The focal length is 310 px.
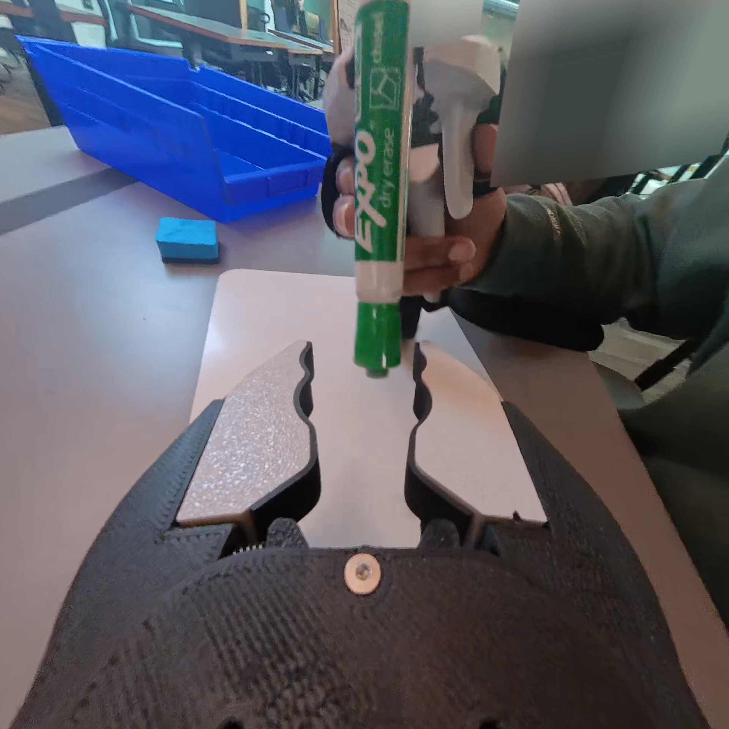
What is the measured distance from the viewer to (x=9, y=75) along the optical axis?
9.350 feet

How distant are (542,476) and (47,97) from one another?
2.679 metres

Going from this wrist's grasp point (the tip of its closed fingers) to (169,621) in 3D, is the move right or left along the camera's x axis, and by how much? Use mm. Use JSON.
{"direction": "left", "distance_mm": 28}

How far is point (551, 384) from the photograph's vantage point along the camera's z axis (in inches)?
11.07

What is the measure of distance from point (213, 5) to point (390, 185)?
5388 millimetres

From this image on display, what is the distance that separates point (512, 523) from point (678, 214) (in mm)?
369

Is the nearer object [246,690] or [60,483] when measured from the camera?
[246,690]

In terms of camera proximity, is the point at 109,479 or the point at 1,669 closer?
the point at 1,669

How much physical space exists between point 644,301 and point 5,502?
48.8 cm

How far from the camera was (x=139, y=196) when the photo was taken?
363 mm

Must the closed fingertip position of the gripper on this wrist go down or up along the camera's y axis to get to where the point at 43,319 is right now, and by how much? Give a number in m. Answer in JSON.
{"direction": "up", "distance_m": 0.022}

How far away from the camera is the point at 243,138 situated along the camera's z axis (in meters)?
0.491

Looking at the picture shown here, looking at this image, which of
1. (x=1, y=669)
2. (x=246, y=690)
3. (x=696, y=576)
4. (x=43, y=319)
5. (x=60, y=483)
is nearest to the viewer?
(x=246, y=690)

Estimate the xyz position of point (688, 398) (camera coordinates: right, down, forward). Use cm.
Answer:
(22.9, 2.4, 21.6)

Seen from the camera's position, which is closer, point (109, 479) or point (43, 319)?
point (109, 479)

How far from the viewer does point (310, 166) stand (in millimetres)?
410

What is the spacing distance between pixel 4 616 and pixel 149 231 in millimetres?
320

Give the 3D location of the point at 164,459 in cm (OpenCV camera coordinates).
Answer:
(-4.8, 2.3, 7.3)

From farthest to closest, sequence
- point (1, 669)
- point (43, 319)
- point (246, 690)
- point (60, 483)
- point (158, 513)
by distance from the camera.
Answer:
point (43, 319)
point (60, 483)
point (1, 669)
point (158, 513)
point (246, 690)

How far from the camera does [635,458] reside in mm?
240

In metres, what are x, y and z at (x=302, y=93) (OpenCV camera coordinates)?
(-0.864, -3.768, 4.255)

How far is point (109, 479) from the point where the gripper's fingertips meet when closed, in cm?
14.6

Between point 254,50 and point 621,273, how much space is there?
148.47 inches

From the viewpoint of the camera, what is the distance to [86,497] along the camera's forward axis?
148mm

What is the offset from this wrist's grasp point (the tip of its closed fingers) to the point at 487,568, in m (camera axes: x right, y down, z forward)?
(0.021, 0.043, -0.094)

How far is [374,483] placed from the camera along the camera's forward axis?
18.2cm

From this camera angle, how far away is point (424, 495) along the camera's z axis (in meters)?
0.072
